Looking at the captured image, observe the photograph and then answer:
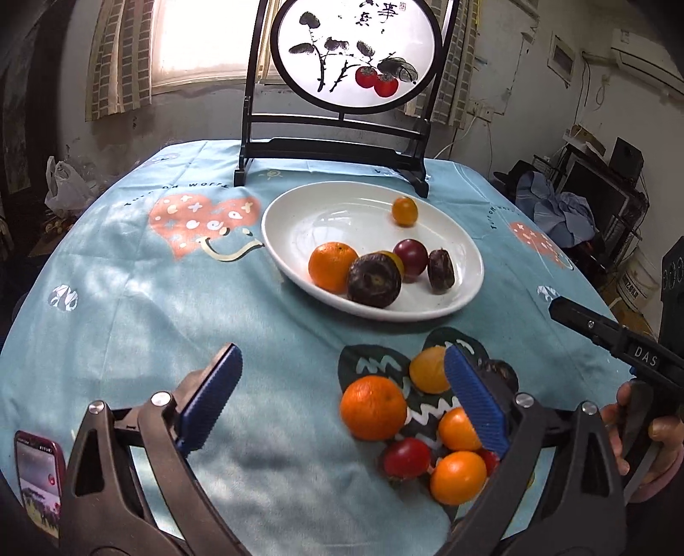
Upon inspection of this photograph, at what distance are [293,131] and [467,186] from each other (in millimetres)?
741

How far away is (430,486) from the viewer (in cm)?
11.8

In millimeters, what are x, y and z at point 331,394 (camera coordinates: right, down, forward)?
(-7, 88, 176)

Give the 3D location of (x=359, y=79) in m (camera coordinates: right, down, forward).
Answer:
(0.031, -0.342, 0.377)

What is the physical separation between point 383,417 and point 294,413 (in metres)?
0.061

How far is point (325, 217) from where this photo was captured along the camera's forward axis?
0.338m

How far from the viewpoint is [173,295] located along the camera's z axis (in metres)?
0.205

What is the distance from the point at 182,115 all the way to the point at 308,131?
0.557 meters

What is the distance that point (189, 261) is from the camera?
23.9 centimetres

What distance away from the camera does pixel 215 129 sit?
88.4 centimetres

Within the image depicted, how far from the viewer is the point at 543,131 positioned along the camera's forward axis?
1065 millimetres

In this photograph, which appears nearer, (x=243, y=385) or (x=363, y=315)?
(x=243, y=385)

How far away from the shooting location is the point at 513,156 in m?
1.163

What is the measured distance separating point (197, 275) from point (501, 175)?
1.436m

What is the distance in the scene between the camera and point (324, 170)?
1.602 feet

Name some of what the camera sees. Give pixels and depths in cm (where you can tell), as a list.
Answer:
- white oval plate (342, 214): 35.2 cm
- black-framed round painted screen (338, 150): 46.8 cm
- phone (36, 483)
- red tomato (407, 458): 12.5 cm
- light blue printed cloth (128, 300): 18.6 cm
- purple-red fruit (411, 257): 25.4 cm

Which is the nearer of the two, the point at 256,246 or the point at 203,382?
the point at 203,382

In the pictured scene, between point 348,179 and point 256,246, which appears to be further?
point 348,179
